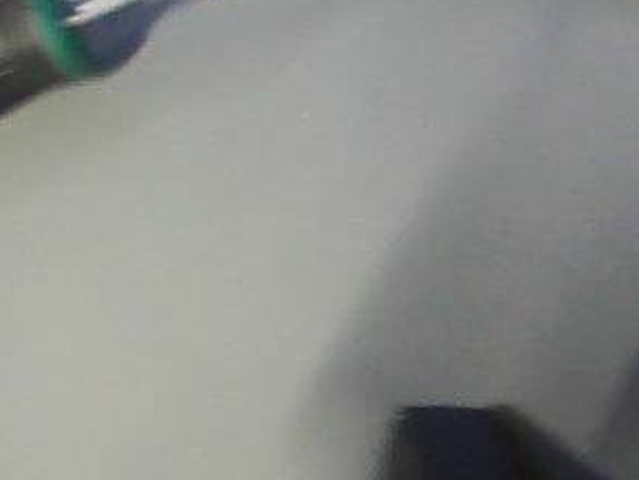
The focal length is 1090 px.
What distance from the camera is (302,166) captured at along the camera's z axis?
23.3 centimetres

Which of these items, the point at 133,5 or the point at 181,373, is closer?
the point at 181,373

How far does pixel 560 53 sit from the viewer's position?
232 mm

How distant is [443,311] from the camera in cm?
21.2

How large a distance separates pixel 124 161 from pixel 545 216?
92 millimetres

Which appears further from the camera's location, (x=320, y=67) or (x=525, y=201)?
(x=320, y=67)

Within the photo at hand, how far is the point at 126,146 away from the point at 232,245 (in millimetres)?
39

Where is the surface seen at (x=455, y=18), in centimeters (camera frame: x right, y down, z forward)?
(2.9, -4.8, 24.2)

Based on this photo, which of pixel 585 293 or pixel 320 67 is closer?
pixel 585 293

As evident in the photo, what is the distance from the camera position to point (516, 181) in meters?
0.22

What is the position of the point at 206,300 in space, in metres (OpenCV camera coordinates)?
(-0.023, 0.013, 0.224)

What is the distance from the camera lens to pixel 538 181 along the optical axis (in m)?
0.22

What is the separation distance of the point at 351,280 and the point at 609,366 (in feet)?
0.16

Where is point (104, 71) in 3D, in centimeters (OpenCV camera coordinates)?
(-5.2, -4.1, 25.8)

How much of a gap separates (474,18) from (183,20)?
0.07 meters

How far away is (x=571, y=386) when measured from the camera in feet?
0.66

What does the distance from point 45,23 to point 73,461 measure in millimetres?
94

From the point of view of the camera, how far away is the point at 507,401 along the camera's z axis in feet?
0.66

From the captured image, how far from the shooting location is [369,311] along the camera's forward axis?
0.21 metres

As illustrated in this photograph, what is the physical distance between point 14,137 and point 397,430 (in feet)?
0.57

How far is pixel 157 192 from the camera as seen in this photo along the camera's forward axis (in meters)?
0.24
